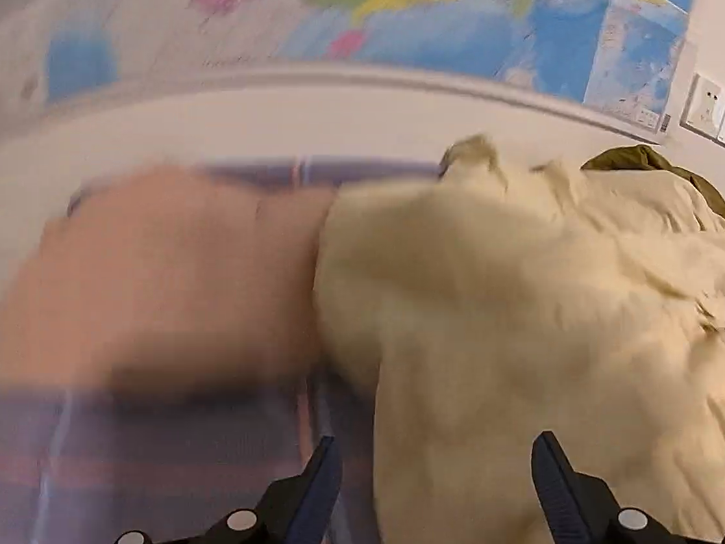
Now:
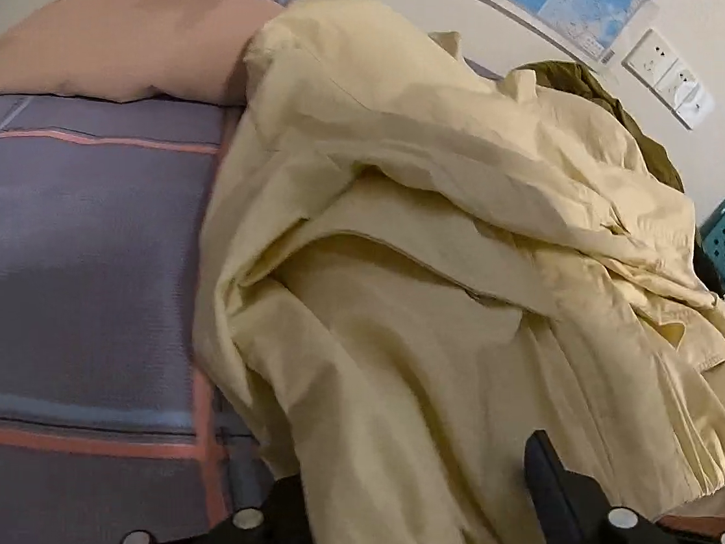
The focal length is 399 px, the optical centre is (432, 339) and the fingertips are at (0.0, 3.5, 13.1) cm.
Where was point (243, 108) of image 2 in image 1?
[312, 380]
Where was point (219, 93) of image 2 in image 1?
[282, 368]
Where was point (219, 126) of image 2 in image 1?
[295, 425]
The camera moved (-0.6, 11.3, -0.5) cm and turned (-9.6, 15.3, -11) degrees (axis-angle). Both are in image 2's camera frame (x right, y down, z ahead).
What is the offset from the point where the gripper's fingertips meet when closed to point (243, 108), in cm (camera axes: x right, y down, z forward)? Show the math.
In image 1: (312, 380)
Lens distortion: too large to triangulate
Estimated depth ≈ 18.9 cm
Right of the camera ≈ -11.3 cm
Down from the camera ≈ -13.8 cm
From the fingertips = (right, down, depth) − fingertips = (-11.3, -13.8, 18.9) − (0.0, 3.5, 13.1) = (-11.3, -17.3, 5.8) cm
Would the fingertips close on that exact spot? no
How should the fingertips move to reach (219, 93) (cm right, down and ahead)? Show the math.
In image 1: (282, 368)
Lens distortion: too large to triangulate
Estimated depth ≈ 17.4 cm
Right of the camera ≈ -12.3 cm
Down from the camera ≈ -14.2 cm
From the fingertips = (right, down, depth) − fingertips = (-12.3, -14.2, 17.4) − (0.0, 3.5, 13.1) = (-12.3, -17.7, 4.3) cm
Would the fingertips close on that exact spot? no
